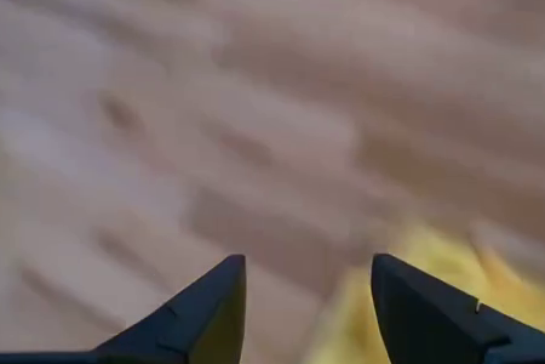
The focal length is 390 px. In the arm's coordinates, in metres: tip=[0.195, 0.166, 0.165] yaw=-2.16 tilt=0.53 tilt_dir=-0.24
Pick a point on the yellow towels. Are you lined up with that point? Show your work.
Yellow towels: at (361, 363)
Where the gripper would land: (343, 262)
Gap right in the image ≈ 0.011 m
Gap up in the image ≈ -0.068 m
Image right, in the arm's axes = (cos(yaw), sin(yaw)) = (cos(-2.16), sin(-2.16)) = (-0.556, -0.831)
Image up, in the arm's axes = (-sin(yaw), cos(yaw)) = (0.831, -0.556)
Move = gap right × image right + gap up × image up = 0.011 × (-0.556, -0.831) + (-0.068) × (0.831, -0.556) = (-0.063, 0.029) m
Goal = tip + move = (0.195, 0.166) + (-0.063, 0.029) = (0.132, 0.195) m
Distance to move = √((-0.063)² + 0.029²) = 0.069 m
Lined up (within 0.02 m)? 0.069 ≥ 0.02, so no
